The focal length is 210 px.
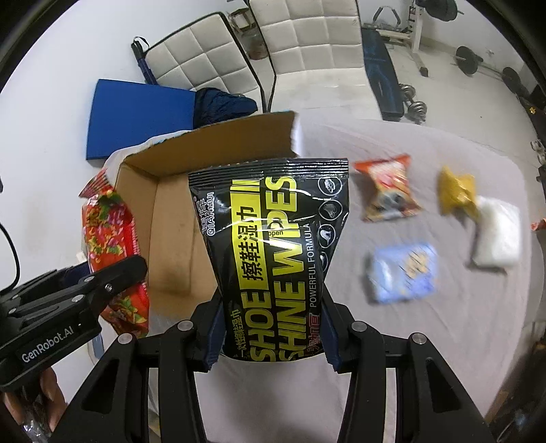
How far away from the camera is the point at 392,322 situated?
0.544 feet

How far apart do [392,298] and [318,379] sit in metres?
0.11

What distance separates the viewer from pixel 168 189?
0.36m

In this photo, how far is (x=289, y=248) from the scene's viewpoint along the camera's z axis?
3.54 inches

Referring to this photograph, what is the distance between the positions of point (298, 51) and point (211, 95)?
39.9 cm

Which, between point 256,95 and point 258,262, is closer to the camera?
point 258,262

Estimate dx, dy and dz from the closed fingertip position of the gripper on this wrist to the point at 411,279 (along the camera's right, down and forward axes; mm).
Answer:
(132, 10, 37)

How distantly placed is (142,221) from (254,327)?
1.219 feet

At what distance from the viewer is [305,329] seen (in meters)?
0.09

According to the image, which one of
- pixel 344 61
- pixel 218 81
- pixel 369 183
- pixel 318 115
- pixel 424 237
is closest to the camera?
pixel 424 237

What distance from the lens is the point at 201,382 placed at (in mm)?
237

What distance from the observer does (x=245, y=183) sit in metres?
0.09

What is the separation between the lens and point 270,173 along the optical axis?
0.292 ft

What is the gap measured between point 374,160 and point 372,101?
495mm

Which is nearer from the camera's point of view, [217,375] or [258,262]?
[258,262]

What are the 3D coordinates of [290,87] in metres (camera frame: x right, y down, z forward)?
(0.071, -0.554, 0.670)

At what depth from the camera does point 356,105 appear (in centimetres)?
53.4

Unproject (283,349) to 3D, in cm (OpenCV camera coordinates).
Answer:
(0.5, 5.8, 9.2)

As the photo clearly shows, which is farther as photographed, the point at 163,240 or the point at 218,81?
the point at 218,81

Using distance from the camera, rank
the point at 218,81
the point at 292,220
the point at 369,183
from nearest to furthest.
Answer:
the point at 292,220 → the point at 369,183 → the point at 218,81

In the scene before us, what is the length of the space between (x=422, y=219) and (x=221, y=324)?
0.656 ft

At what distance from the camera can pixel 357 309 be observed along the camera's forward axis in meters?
0.18

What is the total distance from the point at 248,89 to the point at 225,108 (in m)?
0.15

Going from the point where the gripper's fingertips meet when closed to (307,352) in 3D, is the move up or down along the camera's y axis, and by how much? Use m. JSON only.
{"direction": "down", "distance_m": 0.024}

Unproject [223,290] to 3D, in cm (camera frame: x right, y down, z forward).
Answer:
(-2.2, 2.7, 9.2)

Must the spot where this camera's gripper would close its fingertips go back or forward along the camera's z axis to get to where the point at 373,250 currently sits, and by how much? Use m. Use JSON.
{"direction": "forward", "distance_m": 0.061}

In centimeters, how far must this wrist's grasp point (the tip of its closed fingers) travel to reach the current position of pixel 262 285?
4.0
